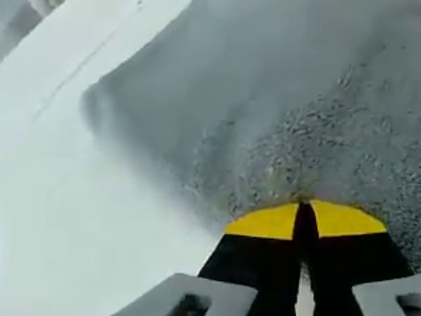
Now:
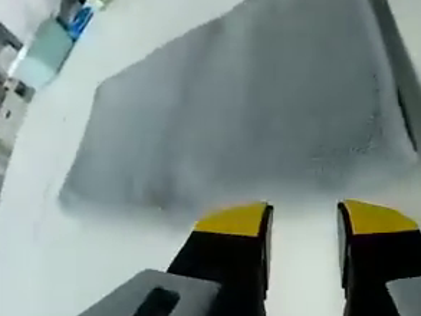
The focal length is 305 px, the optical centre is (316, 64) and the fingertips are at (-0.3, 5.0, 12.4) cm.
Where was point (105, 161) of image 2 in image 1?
[175, 78]
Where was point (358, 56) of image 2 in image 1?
out of view
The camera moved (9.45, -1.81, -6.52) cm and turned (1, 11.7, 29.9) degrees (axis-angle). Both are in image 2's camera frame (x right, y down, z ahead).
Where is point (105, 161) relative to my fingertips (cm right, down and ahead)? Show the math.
In image 1: (175, 78)
Lens distortion: too large to triangulate
Estimated depth ≈ 24.5 cm
Right of the camera ≈ -21.4 cm
Down from the camera ≈ 9.8 cm
From the fingertips = (right, down, depth) - fingertips = (-21.4, 9.8, 24.5) - (-0.3, 5.0, 12.4) = (-21.1, 4.8, 12.1) cm
Between the fingers? no
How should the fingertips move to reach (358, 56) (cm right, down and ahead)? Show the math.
In image 1: out of view, so can't triangulate
Estimated depth ≈ 18.1 cm
Right of the camera = (x - centre x) * depth / focal length = (358 - 316) * 18.1 / 305 = 2.5 cm
Down from the camera = (y - centre y) * depth / focal length = (56 - 64) * 18.1 / 305 = -0.5 cm
From the fingertips = (right, down, depth) - fingertips = (2.5, -0.5, 18.1) - (-0.3, 5.0, 12.4) = (2.8, -5.5, 5.7) cm
Between the fingers? no
